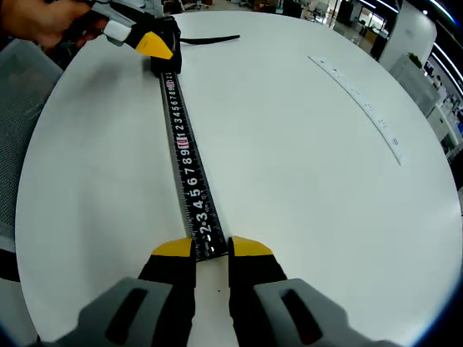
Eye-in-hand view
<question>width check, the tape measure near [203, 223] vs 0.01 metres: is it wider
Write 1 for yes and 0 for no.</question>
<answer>1</answer>
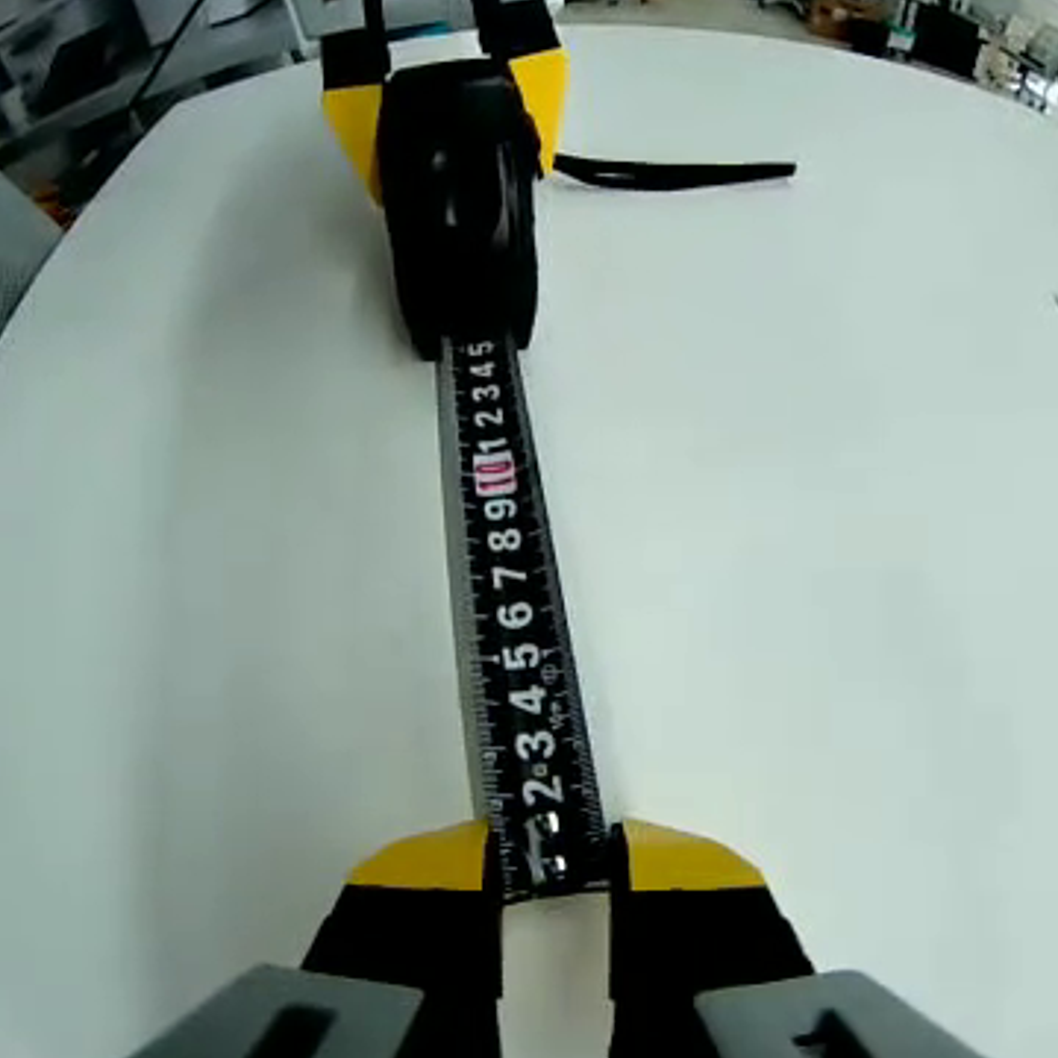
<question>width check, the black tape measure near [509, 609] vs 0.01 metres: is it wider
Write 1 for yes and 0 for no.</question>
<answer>1</answer>
